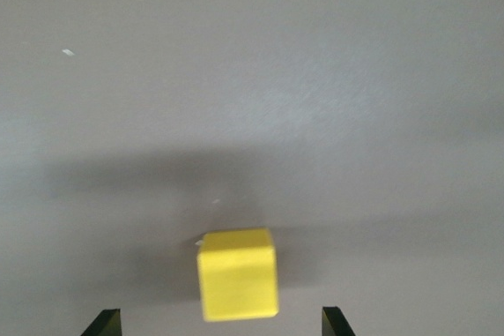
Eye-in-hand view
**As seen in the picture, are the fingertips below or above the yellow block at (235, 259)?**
below

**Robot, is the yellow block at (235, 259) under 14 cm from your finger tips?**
yes

